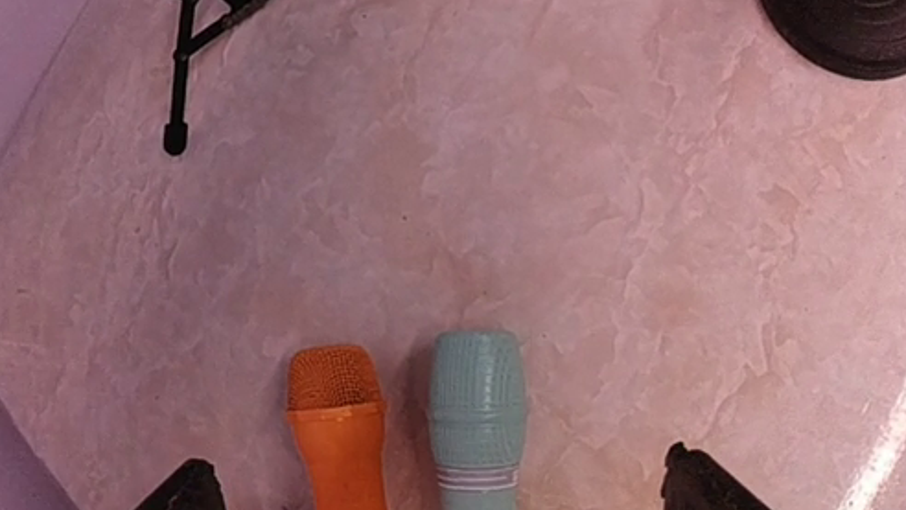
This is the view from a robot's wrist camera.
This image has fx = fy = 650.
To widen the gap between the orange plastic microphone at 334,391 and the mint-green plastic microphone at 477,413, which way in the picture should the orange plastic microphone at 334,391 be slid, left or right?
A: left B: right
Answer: A: left
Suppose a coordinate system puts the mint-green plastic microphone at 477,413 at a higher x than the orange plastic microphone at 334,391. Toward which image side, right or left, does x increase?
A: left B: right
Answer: B: right
